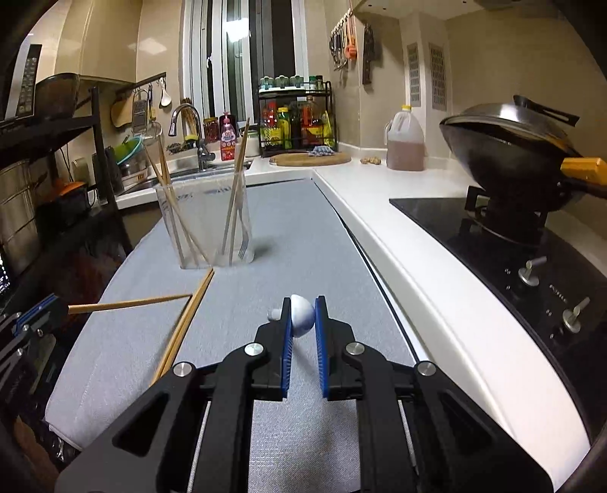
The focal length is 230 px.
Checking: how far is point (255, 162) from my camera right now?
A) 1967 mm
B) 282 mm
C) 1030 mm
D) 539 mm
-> C
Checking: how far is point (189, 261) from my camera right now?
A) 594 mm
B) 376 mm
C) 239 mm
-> B
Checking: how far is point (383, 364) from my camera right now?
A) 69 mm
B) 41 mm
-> A
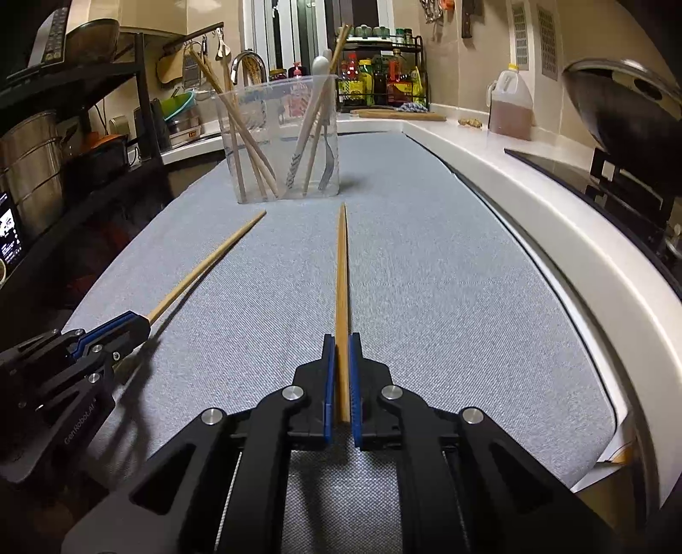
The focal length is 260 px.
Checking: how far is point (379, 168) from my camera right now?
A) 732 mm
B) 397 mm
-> B
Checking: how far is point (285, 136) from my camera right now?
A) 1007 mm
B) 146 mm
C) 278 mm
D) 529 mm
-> C
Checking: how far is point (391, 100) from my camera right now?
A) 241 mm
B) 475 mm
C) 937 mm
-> C
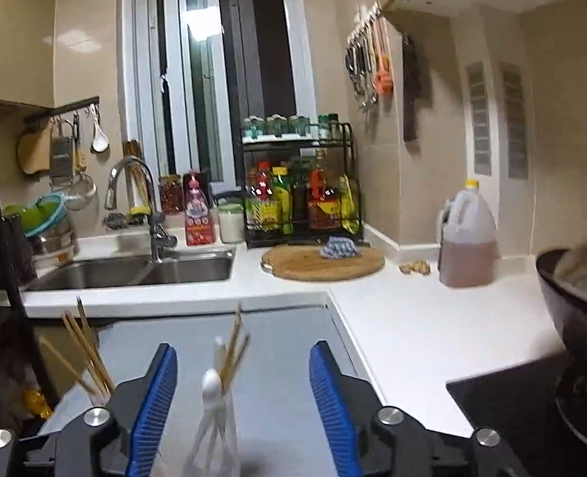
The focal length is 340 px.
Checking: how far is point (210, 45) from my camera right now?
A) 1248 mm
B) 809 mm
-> A
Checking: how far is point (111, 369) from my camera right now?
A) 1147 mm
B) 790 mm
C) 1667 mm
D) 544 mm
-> D
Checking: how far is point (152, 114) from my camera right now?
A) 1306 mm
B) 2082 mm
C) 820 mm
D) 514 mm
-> A
